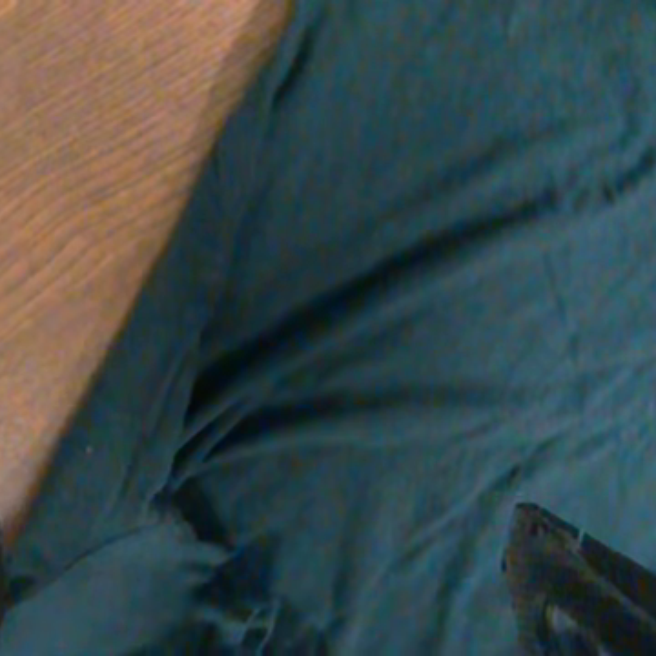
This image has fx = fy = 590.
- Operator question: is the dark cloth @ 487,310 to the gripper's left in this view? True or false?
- false
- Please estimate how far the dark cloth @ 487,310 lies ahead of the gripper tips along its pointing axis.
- 0.184 m
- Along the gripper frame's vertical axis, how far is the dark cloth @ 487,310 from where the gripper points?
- 0.043 m down
